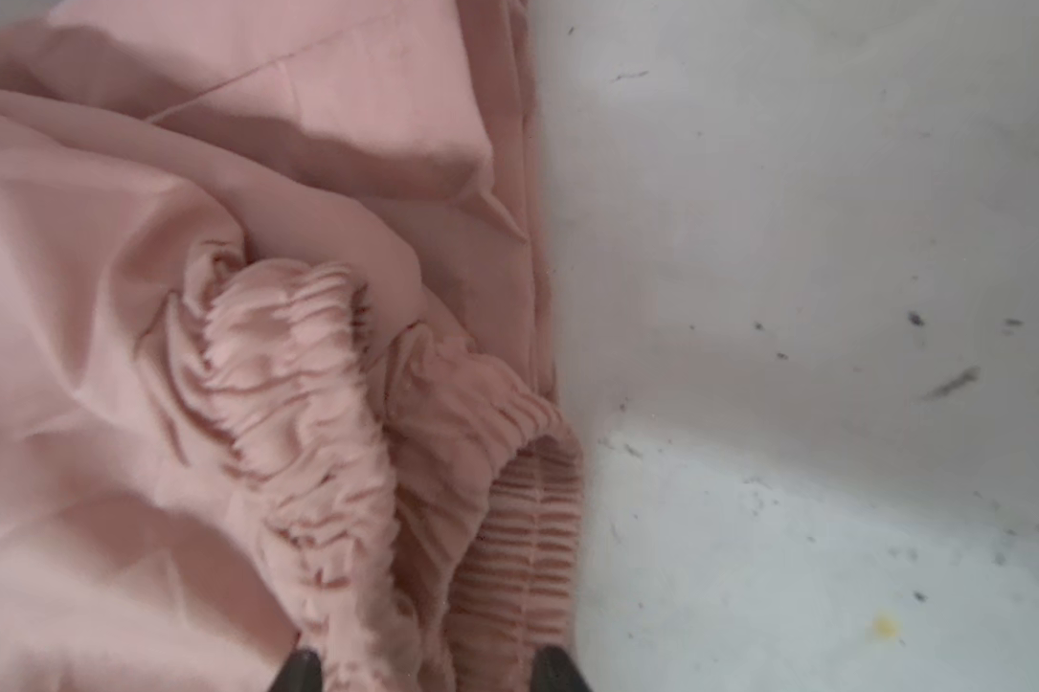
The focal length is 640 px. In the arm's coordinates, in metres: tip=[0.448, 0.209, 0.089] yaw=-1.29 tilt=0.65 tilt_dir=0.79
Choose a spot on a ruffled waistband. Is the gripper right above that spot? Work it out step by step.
Ruffled waistband: pixel (350, 467)
Where the gripper would land: (502, 578)
Error right in the image ≈ -0.020 m
Error up in the image ≈ 0.025 m
Image right, in the arm's axes = (cos(yaw), sin(yaw)) = (cos(-1.29), sin(-1.29)) = (0.277, -0.961)
Image up, in the arm's axes = (-sin(yaw), cos(yaw)) = (0.961, 0.277)
Move = error right × image right + error up × image up = -0.020 × (0.277, -0.961) + 0.025 × (0.961, 0.277) = (0.018, 0.026) m
Goal = tip + move = (0.448, 0.209) + (0.018, 0.026) = (0.466, 0.235) m
Distance to move = √(0.018² + 0.026²) = 0.032 m
Lined up (within 0.02 m)? 0.032 ≥ 0.02, so no
